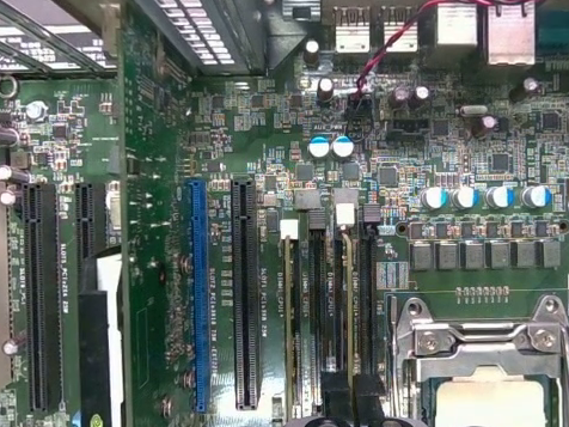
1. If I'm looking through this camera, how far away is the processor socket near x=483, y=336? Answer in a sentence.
Looking through the camera, the processor socket near x=483, y=336 is about 7 in away.
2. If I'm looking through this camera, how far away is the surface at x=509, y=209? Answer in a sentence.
Looking through the camera, the surface at x=509, y=209 is about 7 in away.
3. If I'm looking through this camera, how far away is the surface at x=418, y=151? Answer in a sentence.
Looking through the camera, the surface at x=418, y=151 is about 7 in away.
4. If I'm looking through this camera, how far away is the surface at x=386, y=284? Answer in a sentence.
Looking through the camera, the surface at x=386, y=284 is about 7 in away.
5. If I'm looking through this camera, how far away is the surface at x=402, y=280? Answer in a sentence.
Looking through the camera, the surface at x=402, y=280 is about 7 in away.
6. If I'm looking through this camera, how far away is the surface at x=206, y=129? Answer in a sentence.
Looking through the camera, the surface at x=206, y=129 is about 8 in away.
